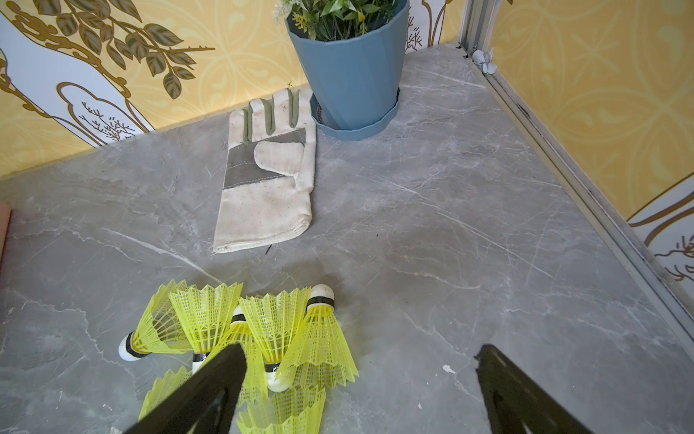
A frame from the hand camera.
[request] Camera-to-point x=527, y=396 range? No need to be exact.
[reply] Around 69 mm.
[request] Point x=320, y=226 further away than point x=481, y=31? Yes or no?
[reply] No.
[request] Tell me the distance from the viewpoint to point x=637, y=111. No need to be exact.
[reply] Around 262 mm.
[request] Give the depth of point x=543, y=19 relative to the camera. No need to be exact.
[reply] Around 336 mm.
[request] For point x=586, y=21 and point x=253, y=88, which is farther from the camera?
[reply] Point x=253, y=88.
[request] Find the real distance, not the image one, between point x=527, y=396 and point x=481, y=31. No need to be exact.
[reply] Around 536 mm.
